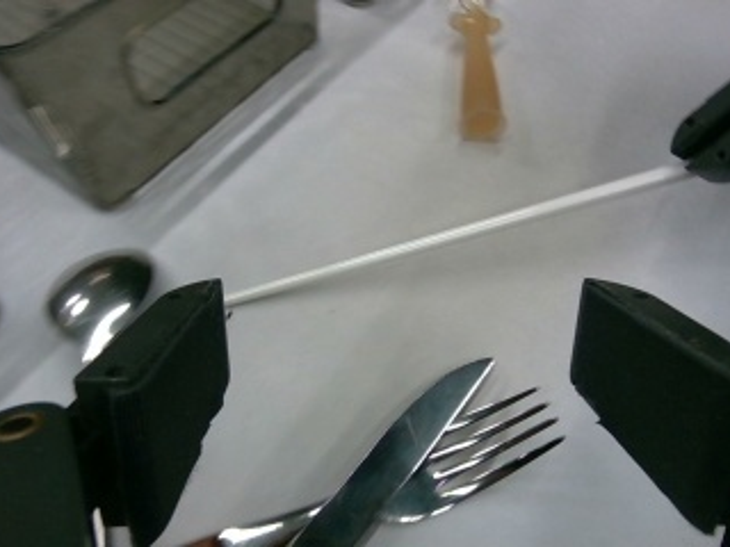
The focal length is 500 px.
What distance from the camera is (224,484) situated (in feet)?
0.51

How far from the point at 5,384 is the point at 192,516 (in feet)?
0.27

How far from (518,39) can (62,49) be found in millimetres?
225

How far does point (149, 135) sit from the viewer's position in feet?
0.65

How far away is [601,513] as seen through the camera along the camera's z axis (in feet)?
0.51

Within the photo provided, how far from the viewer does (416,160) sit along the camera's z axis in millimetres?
226

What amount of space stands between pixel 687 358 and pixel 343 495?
0.357 feet

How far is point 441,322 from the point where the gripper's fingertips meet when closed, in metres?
0.08

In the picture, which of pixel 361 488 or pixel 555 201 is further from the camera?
pixel 555 201

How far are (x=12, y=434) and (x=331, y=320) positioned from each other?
0.13 m

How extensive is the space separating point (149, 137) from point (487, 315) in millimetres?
151

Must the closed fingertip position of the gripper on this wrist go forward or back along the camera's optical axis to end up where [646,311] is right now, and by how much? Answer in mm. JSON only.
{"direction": "back", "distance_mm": 31}

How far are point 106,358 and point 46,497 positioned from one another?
0.073 feet

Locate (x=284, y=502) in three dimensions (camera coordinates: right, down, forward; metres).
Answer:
(-0.025, 0.071, 0.153)

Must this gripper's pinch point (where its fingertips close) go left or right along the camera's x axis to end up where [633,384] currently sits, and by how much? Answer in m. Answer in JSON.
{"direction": "right", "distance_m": 0.036}

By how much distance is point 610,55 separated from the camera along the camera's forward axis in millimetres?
270

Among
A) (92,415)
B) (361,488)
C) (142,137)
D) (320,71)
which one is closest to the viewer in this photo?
(92,415)

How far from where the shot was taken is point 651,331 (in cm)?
7.8

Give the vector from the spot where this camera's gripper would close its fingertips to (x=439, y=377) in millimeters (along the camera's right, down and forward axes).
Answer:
(17, 29, 62)

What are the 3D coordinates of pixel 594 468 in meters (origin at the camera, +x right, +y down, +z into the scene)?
(0.075, 0.064, 0.161)

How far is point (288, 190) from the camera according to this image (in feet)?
0.70

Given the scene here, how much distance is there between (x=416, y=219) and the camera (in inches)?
8.25

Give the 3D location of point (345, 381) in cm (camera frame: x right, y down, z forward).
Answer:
(-0.7, 3.8, 17.3)

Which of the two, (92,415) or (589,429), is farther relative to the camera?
(589,429)

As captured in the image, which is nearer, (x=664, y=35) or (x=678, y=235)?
(x=678, y=235)

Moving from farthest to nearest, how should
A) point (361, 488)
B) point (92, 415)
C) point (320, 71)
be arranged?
point (320, 71)
point (361, 488)
point (92, 415)

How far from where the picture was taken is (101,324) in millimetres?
179
